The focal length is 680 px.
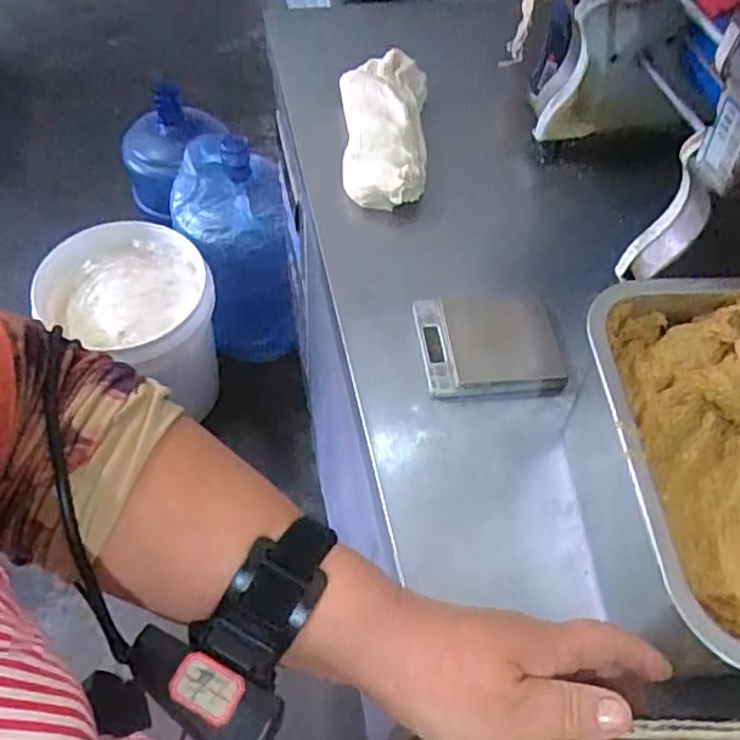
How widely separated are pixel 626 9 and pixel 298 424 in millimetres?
1067

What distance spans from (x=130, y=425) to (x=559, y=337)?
1.644 ft

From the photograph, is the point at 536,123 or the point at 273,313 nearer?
the point at 536,123

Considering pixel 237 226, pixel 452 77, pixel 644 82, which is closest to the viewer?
pixel 644 82

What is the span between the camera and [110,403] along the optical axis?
305 millimetres

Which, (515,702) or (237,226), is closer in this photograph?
(515,702)

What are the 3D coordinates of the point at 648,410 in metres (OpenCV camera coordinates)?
(0.193, 0.028, 0.474)

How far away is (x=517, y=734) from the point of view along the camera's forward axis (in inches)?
11.00

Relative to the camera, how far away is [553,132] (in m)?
0.810

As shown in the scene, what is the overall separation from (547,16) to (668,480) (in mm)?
642

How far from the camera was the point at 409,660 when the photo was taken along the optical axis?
28.6 centimetres

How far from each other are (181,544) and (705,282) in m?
0.410

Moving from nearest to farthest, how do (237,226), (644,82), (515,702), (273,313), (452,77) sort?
(515,702) → (644,82) → (452,77) → (237,226) → (273,313)

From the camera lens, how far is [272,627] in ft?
0.969

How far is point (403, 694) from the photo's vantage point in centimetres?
28.5

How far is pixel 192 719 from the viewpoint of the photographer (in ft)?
0.928

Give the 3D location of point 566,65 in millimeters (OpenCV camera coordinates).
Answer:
(225, -350, 775)

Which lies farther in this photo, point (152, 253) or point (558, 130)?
point (152, 253)

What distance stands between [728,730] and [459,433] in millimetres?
330

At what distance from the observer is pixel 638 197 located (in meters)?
0.836

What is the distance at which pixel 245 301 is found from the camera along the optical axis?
4.691ft

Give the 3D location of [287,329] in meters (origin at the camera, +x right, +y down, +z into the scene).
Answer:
(-0.181, -0.090, 1.490)

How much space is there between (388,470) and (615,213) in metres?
0.483
